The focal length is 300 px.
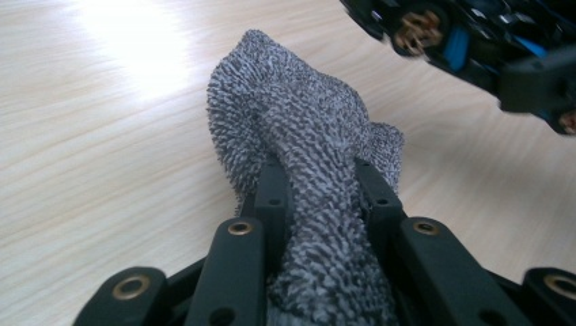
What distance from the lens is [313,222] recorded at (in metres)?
0.06

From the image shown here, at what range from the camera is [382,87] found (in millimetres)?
255

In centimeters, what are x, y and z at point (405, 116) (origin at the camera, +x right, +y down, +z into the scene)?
(9.5, -3.8, 23.8)

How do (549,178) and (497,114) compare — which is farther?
(497,114)

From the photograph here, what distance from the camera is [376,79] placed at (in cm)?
26.0

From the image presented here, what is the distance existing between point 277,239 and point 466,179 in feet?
0.65

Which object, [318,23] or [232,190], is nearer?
[232,190]

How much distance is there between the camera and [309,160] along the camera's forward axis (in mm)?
75

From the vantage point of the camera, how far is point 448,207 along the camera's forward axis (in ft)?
0.63

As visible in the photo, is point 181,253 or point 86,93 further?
point 86,93

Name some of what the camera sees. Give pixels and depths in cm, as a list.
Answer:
- bunched grey cloth [299, 136]: 8.1 cm

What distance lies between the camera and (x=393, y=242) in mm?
62

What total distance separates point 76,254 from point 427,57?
0.17 metres

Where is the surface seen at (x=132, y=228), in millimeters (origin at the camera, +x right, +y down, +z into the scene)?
(-75, 32, 141)

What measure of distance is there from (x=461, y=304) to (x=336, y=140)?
0.05 metres

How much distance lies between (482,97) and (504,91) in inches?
7.39

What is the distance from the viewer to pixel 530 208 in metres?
0.21

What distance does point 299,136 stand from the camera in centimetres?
8.1
